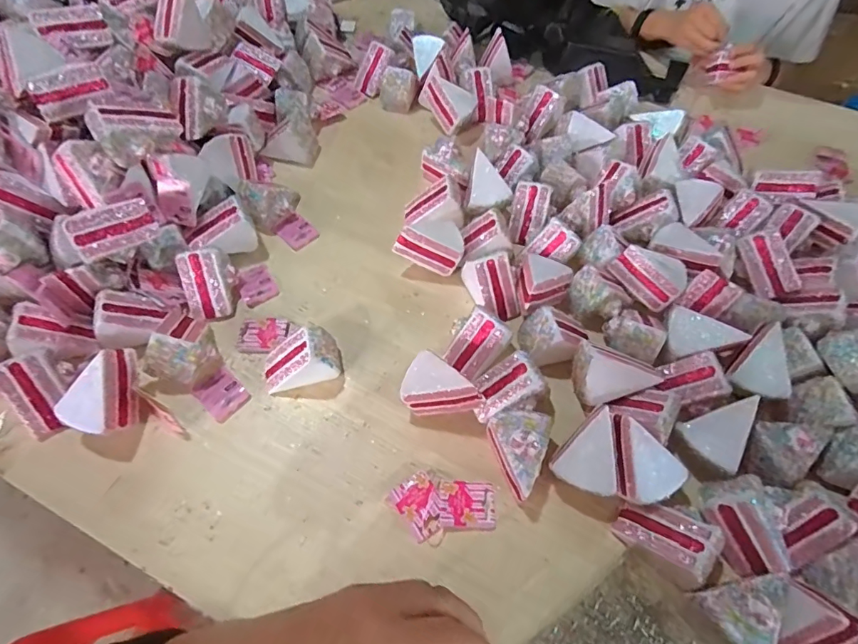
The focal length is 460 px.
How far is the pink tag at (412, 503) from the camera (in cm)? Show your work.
Edges: (419, 471), (419, 542)
True span ≈ 7.6 cm
Span in the image = 542 − 471 = 71 px
Distance = focal length × true span ÷ span in the image = 460 × 7.6 ÷ 71 = 49.2 cm
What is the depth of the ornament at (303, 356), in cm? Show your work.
Edges: (263, 373), (340, 354)
True span ≈ 9.4 cm
Span in the image = √((340 − 263)² + (373 − 354)²) = 79 px
Distance = focal length × true span ÷ span in the image = 460 × 9.4 ÷ 79 = 54.7 cm
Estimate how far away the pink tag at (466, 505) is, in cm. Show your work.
Edges: (429, 506), (495, 506)
True span ≈ 7.0 cm
Span in the image = 495 − 429 = 66 px
Distance = focal length × true span ÷ span in the image = 460 × 7.0 ÷ 66 = 48.8 cm
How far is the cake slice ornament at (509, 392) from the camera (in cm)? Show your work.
Edges: (475, 414), (538, 370)
True span ≈ 8.9 cm
Span in the image = √((538 − 475)² + (414 − 370)²) = 77 px
Distance = focal length × true span ÷ span in the image = 460 × 8.9 ÷ 77 = 53.2 cm
